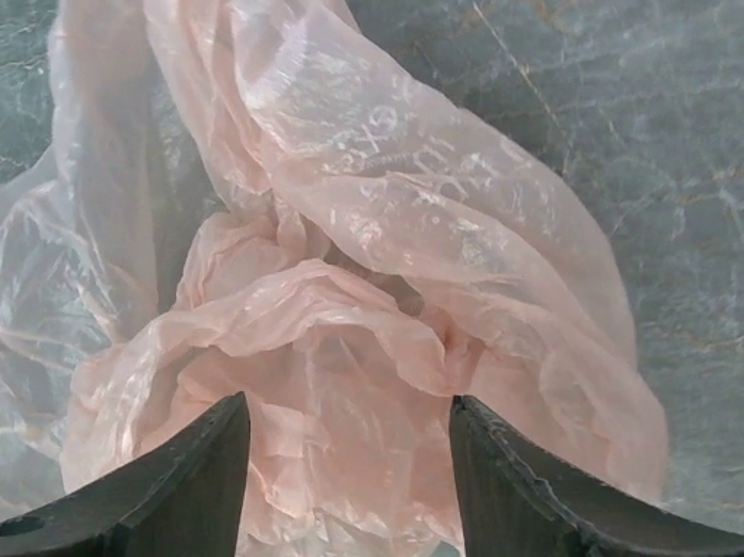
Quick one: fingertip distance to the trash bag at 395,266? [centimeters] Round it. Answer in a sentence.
Distance is 6 centimeters.

